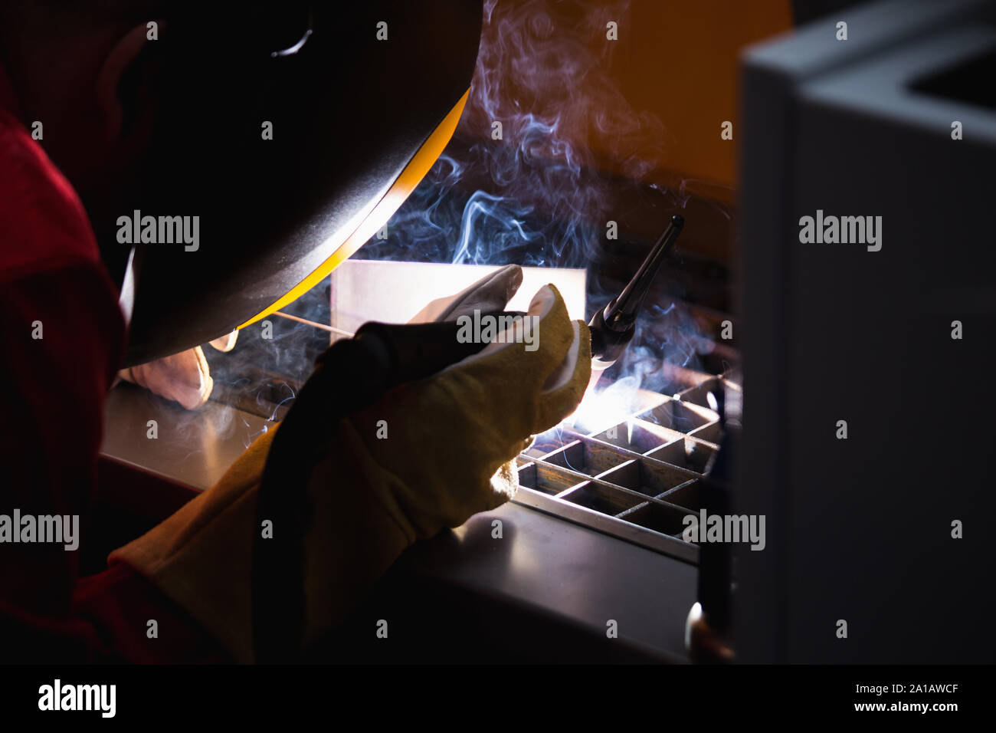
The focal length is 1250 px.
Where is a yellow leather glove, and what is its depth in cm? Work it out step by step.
Pixel: (381, 474)
Edge pixels: (178, 603), (588, 339)
Size in the image = sqrt((588 - 178)^2 + (603 - 339)^2) = 488 px
Real size ≈ 33.9 cm
Depth = focal length * real size / size in the image = 1250 * 33.9 / 488 = 86.8 cm
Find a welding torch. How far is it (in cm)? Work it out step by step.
Pixel: (630, 302)
Edge pixels: (591, 368), (679, 215)
Size in the image = sqrt((679 - 591)^2 + (368 - 215)^2) = 177 px
Real size ≈ 14.2 cm
Depth = focal length * real size / size in the image = 1250 * 14.2 / 177 = 100.3 cm
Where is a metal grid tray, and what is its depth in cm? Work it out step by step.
Pixel: (631, 468)
Edge pixels: (522, 504), (741, 388)
Size in the image = sqrt((741 - 522)^2 + (504 - 388)^2) = 248 px
Real size ≈ 20.9 cm
Depth = focal length * real size / size in the image = 1250 * 20.9 / 248 = 105.3 cm
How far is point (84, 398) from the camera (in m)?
0.778
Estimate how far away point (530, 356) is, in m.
0.901
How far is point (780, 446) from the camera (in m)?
0.616
